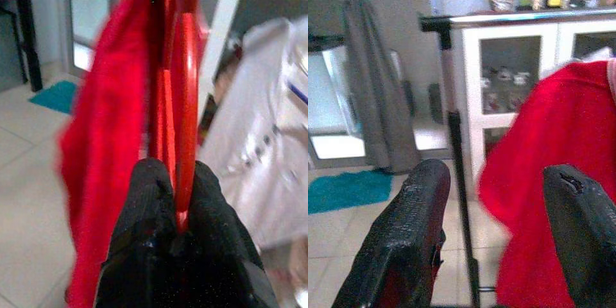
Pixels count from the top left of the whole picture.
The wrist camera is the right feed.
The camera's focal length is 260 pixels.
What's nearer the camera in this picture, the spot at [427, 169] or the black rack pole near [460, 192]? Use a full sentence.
Measured from the camera, the closer of the spot at [427, 169] and the black rack pole near [460, 192] is the spot at [427, 169].

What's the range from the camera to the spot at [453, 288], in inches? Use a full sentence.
Along the camera's viewing axis, the spot at [453, 288] is 35.2 in out.

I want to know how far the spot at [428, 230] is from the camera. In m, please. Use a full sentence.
In this image, the depth of the spot at [428, 230] is roughly 0.069 m.

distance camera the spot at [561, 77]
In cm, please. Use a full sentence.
The spot at [561, 77] has a depth from the camera of 29.7 cm.

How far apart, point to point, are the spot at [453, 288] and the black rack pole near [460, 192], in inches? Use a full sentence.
The distance from the spot at [453, 288] to the black rack pole near [460, 192] is 18.7 in.

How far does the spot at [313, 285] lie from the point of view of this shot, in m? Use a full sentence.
From the lens, the spot at [313, 285] is about 0.939 m away.

